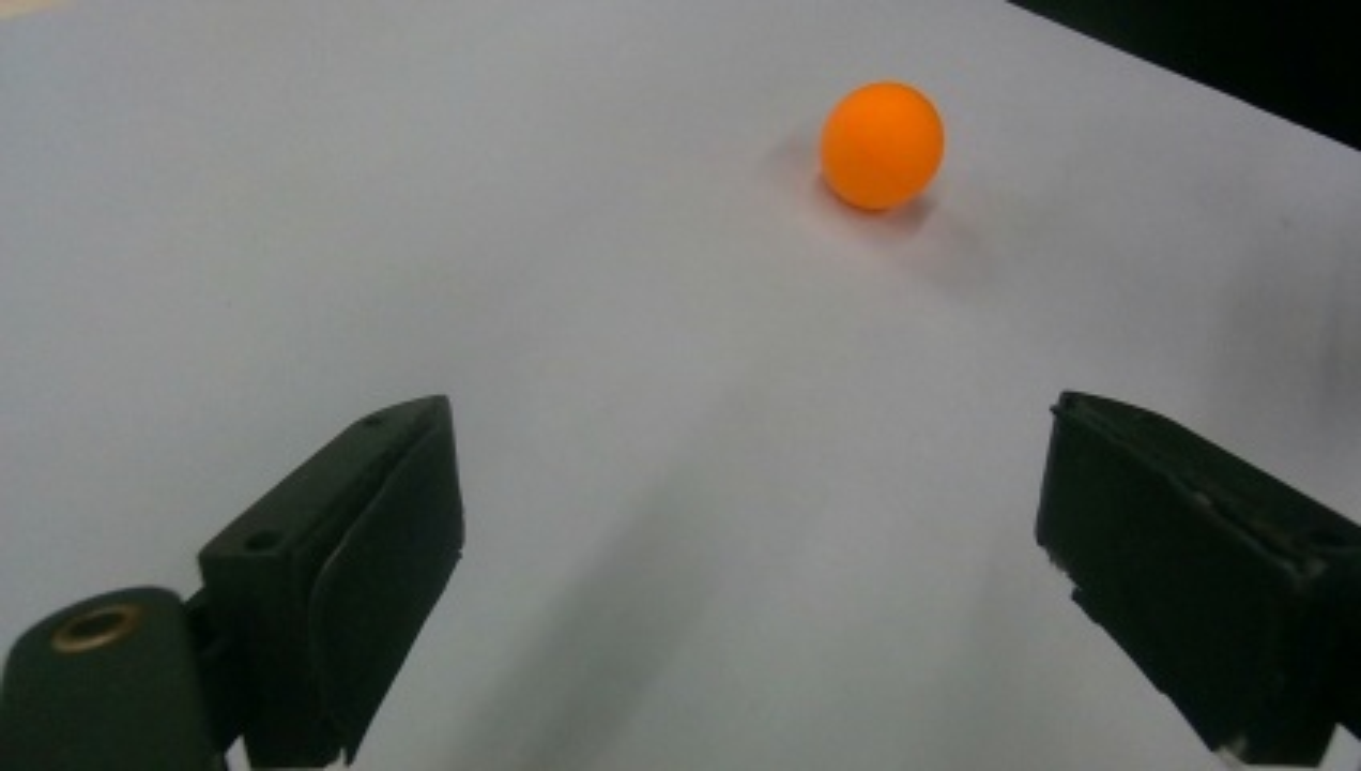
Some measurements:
Could a parallel gripper set to 2.3 cm close around the ball? Format: JSON Answer: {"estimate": false}
depth from camera for the ball
(in cm) Format: JSON Answer: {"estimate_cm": 21.7}
